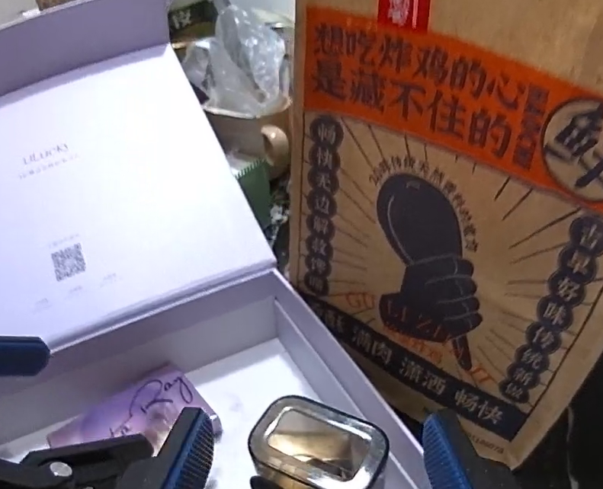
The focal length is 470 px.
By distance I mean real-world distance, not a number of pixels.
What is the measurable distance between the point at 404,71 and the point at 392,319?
0.12m

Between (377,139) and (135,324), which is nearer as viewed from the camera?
(377,139)

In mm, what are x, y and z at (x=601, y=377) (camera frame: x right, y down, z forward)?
(199, 84, 255)

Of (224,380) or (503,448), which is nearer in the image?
(503,448)

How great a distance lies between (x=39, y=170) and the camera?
0.886ft

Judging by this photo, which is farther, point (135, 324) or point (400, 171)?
point (135, 324)

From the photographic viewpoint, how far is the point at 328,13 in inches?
6.47

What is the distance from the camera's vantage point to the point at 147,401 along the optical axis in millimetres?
236

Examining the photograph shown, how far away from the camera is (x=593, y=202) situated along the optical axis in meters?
0.13

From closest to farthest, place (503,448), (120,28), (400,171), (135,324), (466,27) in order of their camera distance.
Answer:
(466,27) → (400,171) → (503,448) → (135,324) → (120,28)

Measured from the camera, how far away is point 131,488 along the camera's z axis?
8.3 centimetres

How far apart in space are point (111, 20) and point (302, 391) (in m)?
0.30

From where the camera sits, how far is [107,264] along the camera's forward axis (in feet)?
0.81

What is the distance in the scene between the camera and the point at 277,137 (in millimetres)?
396

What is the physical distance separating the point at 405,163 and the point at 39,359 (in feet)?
0.60

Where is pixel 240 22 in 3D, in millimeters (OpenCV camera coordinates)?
(-56, -202, 389)

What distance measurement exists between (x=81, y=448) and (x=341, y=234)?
145mm

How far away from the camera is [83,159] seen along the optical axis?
0.28m

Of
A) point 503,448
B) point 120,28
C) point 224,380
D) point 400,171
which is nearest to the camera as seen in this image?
point 400,171

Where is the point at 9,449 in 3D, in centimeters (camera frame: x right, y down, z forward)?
(-17.8, 11.8, 22.4)

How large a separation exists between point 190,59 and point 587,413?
0.40 meters

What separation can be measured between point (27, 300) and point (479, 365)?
23.5 centimetres

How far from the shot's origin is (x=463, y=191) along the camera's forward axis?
16.7 centimetres
